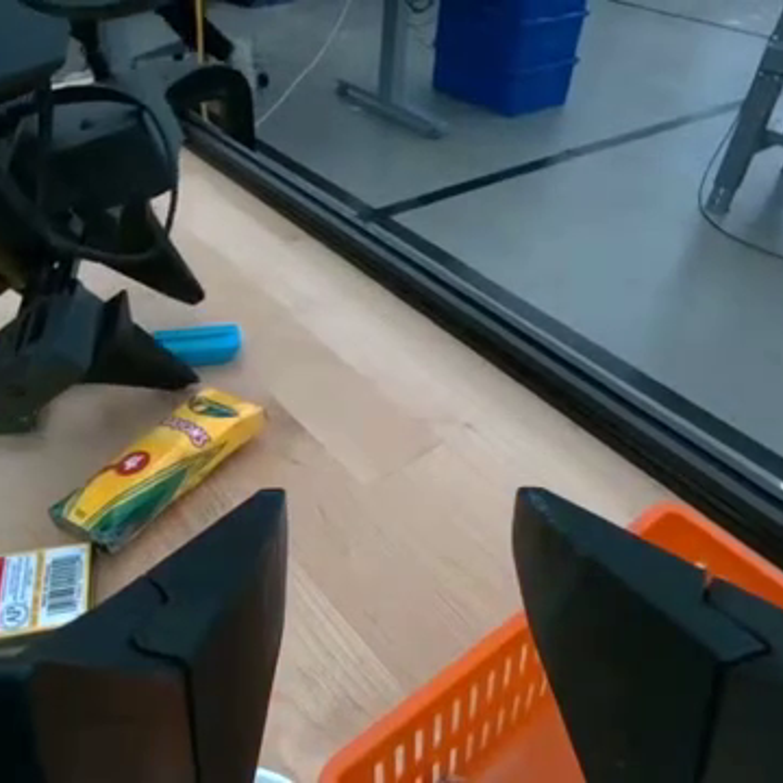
Along the gripper's own axes, the orange basket at pixel column 475, row 729 is offset from the fingertips by 32mm to the right, 110mm down and 64mm forward.
Relative to the gripper, the blue eraser at pixel column 205, row 346 is on the left.
The gripper's remaining advance to be level with the blue eraser at pixel column 205, row 346 is 260mm.
